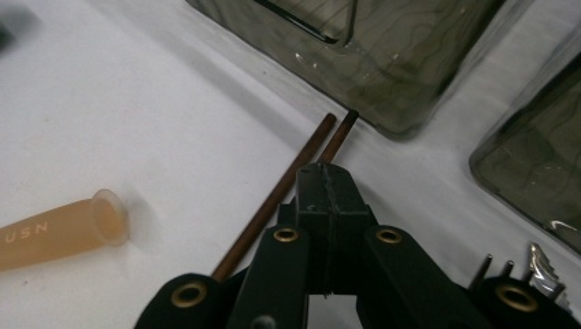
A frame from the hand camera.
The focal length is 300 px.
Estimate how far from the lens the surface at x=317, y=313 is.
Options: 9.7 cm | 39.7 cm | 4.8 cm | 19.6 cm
9.7 cm
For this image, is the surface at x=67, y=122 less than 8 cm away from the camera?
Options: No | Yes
No
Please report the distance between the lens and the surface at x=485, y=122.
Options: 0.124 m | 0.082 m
0.124 m
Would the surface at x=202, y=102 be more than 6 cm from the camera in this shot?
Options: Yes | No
Yes
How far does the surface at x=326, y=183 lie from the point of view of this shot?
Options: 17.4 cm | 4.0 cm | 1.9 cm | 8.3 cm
8.3 cm
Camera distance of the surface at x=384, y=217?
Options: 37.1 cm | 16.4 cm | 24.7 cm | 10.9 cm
10.9 cm
